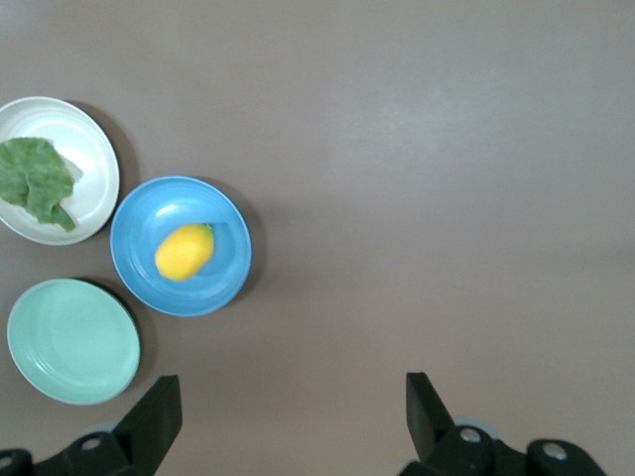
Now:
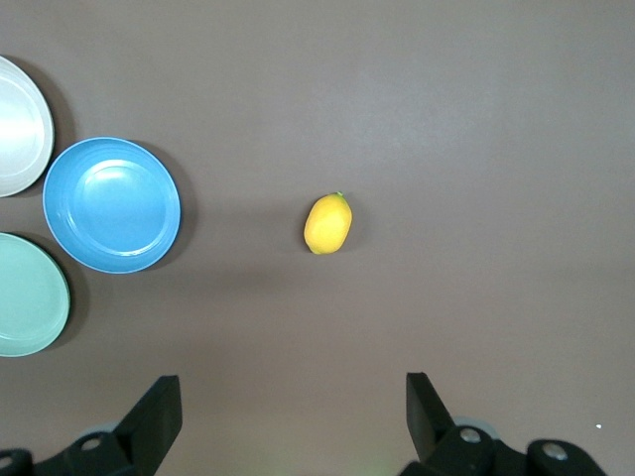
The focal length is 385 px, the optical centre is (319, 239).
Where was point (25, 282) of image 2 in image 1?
[95, 327]
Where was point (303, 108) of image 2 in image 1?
[374, 131]
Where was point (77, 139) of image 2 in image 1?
[142, 180]
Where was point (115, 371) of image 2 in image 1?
[187, 414]
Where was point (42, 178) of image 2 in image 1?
[109, 223]
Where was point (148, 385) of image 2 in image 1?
[221, 427]
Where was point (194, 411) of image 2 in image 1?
[270, 453]
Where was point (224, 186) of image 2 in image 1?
[294, 219]
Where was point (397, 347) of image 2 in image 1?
[485, 379]
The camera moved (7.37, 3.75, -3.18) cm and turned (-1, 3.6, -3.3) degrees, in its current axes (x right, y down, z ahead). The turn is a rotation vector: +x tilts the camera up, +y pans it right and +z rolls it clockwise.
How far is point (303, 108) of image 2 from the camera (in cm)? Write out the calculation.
Match in image 1: (374, 131)
Lens distortion: small
Without the rotation = (374, 131) rotated by (1, -3.6, 3.3) degrees = (356, 127)
Shift in x = 356 - 303 = 53 px
Pixels from centre = 356 - 319 = 37 px
Depth = (focal length * move right - pixels from centre * move ahead) / shift = (385 * 7.37 - 37 * (-3.18)) / 53 = (2837.45 - (-117.66)) / 53 = 2955.11 / 53 = 55.8 cm
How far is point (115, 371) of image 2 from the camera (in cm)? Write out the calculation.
Match in image 1: (187, 414)
Lens distortion: small
Without the rotation = (187, 414) rotated by (1, -3.6, 3.3) degrees = (151, 401)
Shift in x = 151 - 115 = 36 px
Pixels from centre = 151 - 319 = -168 px
Depth = (focal length * move right - pixels from centre * move ahead) / shift = (385 * 7.37 - (-168) * (-3.18)) / 36 = (2837.45 - 534.24) / 36 = 2303.21 / 36 = 64.0 cm
